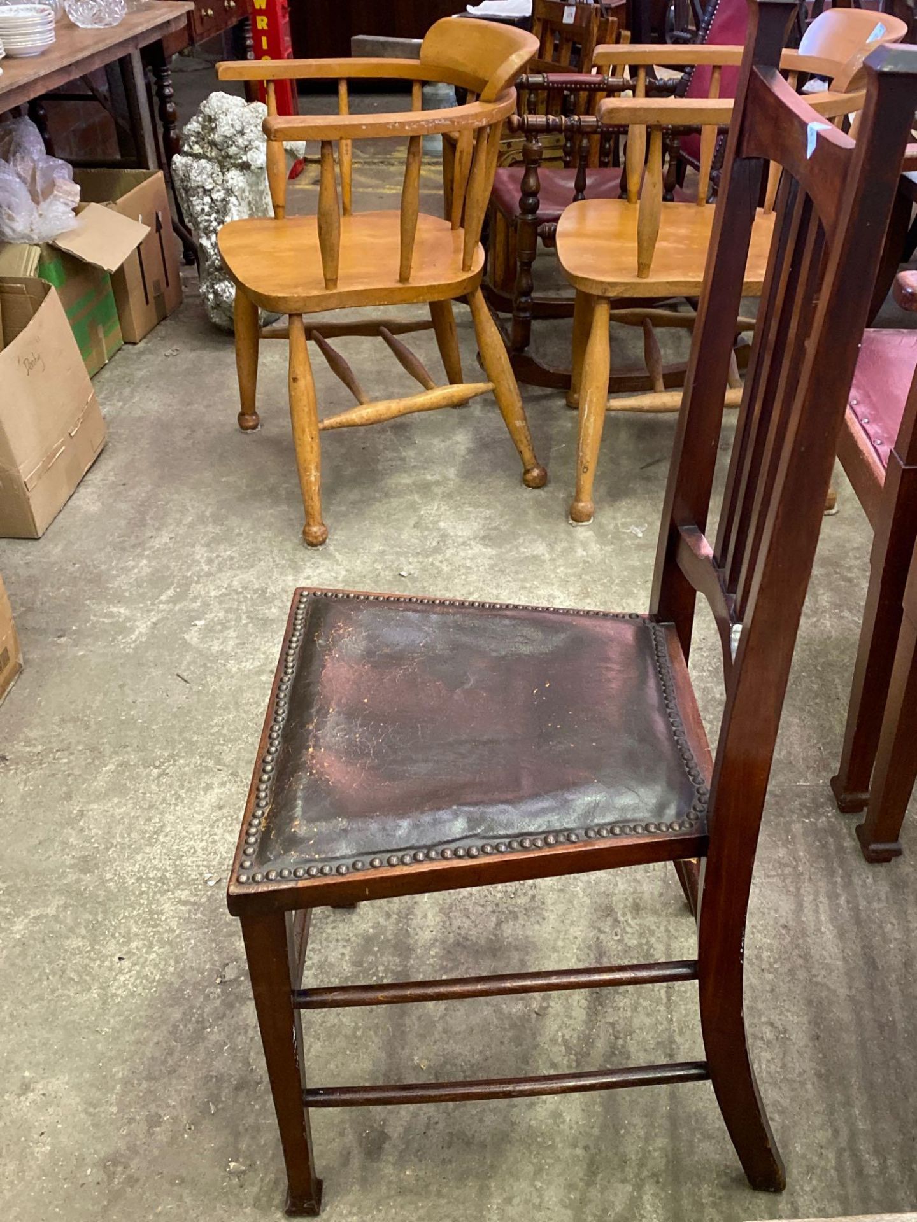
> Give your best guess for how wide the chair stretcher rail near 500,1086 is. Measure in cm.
1.6
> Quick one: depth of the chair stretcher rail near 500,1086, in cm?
133.7
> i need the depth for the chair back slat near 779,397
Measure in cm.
119.9
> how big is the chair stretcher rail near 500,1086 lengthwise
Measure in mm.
364
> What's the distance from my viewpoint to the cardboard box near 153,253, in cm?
319.9
